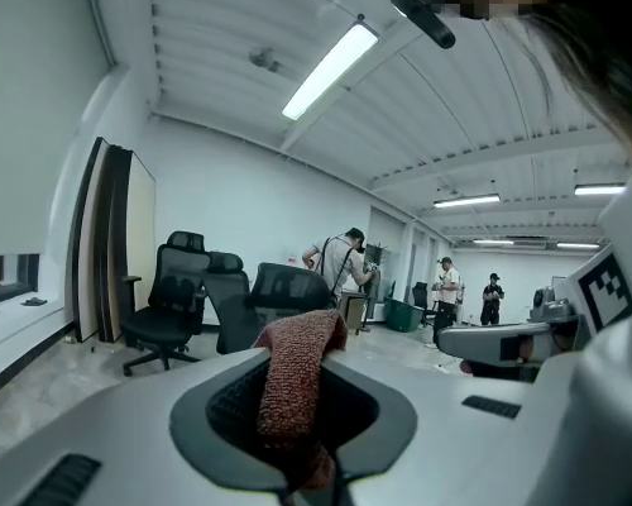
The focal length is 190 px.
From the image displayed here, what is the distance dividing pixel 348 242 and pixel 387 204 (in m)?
3.029

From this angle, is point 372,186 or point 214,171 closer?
point 214,171

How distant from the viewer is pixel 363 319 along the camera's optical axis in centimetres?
373.8

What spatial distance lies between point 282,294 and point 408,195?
422.3 centimetres

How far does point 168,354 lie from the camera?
114.5 cm

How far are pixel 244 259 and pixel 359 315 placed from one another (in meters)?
2.152

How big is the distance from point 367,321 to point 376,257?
1430 millimetres

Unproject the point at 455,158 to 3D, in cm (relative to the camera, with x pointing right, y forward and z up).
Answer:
(206.7, 237.4, 135.0)

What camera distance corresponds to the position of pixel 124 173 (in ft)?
3.720

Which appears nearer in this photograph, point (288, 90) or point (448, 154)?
point (288, 90)

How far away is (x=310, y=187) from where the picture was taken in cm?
319.6

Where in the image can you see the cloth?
(293,373)

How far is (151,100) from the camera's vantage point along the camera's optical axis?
1497mm

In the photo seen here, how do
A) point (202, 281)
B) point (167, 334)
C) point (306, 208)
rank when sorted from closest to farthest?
1. point (167, 334)
2. point (202, 281)
3. point (306, 208)

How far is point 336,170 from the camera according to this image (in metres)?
3.271

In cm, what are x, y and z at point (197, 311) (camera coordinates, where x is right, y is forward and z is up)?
(-95.2, 133.5, -48.7)

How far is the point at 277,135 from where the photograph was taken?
264.4cm

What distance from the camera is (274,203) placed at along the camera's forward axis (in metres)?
2.858
